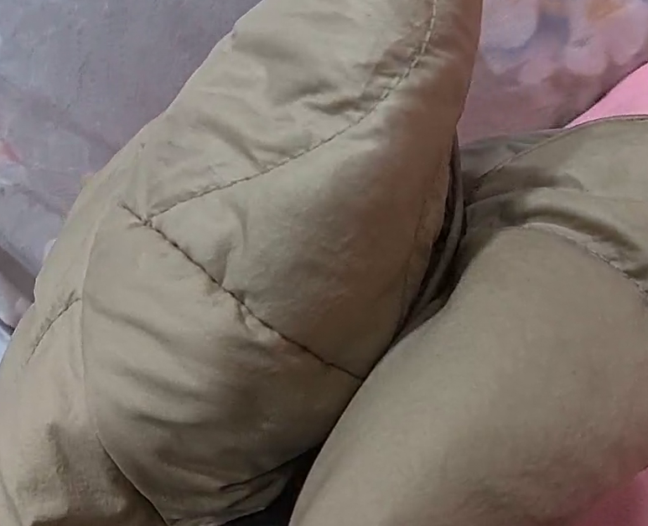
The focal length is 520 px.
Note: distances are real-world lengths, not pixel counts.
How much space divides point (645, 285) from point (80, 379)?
4.32 inches

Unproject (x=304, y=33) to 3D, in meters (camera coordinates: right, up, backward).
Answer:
(-0.004, 0.046, -0.097)

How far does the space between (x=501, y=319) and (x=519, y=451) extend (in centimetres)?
2.1

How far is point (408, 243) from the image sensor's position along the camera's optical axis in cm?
8.9

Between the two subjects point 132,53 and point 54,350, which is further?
point 132,53

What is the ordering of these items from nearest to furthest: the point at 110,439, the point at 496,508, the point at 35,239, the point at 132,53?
1. the point at 496,508
2. the point at 110,439
3. the point at 132,53
4. the point at 35,239

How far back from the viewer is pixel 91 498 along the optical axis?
8.5 cm

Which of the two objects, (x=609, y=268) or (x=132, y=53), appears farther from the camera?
(x=132, y=53)

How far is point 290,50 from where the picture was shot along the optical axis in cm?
9.8

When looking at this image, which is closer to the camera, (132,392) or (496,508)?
(496,508)

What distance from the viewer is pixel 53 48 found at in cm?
46.0

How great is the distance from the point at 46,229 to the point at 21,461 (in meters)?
0.70

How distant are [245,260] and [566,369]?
0.05m

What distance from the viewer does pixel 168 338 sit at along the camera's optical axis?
8.6 centimetres

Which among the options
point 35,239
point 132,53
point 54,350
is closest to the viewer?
point 54,350

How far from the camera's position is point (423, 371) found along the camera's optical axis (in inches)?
3.05

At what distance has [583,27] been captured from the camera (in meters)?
0.39

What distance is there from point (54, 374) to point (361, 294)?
7.0 centimetres

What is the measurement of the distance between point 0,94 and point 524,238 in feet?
2.09

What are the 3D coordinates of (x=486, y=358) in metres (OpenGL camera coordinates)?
(0.024, -0.014, -0.073)

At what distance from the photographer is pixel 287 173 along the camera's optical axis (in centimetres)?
8.6

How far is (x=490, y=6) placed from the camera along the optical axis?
1.234ft

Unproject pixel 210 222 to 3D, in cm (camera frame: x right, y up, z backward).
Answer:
(-2.0, 0.7, -9.1)
